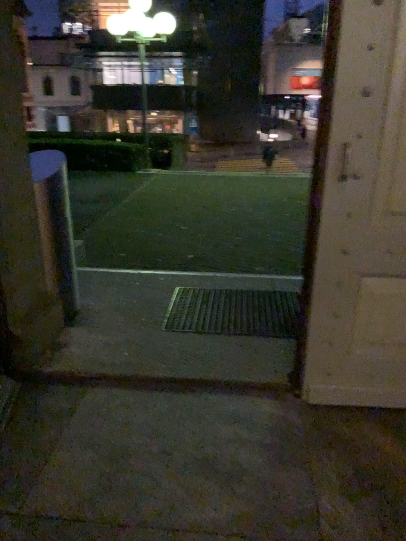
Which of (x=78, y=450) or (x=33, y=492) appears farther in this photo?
(x=78, y=450)

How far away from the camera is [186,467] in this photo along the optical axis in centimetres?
176

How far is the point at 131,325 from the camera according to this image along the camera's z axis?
285 cm

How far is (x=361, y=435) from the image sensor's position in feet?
6.36

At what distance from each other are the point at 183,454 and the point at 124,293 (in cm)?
169

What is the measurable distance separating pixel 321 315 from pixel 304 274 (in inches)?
7.7

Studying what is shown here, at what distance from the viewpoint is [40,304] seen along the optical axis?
8.03 feet

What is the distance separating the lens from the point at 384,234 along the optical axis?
183 cm

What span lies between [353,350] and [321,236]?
1.79 ft

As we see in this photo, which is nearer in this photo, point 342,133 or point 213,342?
point 342,133

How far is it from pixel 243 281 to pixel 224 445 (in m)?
1.85

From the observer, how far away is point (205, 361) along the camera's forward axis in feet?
8.02

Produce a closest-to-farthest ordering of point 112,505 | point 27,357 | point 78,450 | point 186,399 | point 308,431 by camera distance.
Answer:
point 112,505
point 78,450
point 308,431
point 186,399
point 27,357

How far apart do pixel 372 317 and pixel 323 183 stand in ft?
2.03

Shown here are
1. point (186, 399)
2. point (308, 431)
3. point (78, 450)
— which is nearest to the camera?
point (78, 450)

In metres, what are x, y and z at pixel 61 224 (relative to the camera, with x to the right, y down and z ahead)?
(-0.84, -0.24, 2.68)

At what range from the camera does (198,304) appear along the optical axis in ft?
10.4

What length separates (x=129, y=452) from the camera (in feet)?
5.99

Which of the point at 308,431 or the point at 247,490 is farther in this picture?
the point at 308,431

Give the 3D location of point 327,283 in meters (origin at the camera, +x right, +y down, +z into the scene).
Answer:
(0.54, 0.08, 1.93)

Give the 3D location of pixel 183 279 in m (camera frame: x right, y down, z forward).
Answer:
(-0.15, 0.12, 3.69)

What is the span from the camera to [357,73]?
1643mm

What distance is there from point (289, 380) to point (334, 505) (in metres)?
0.70
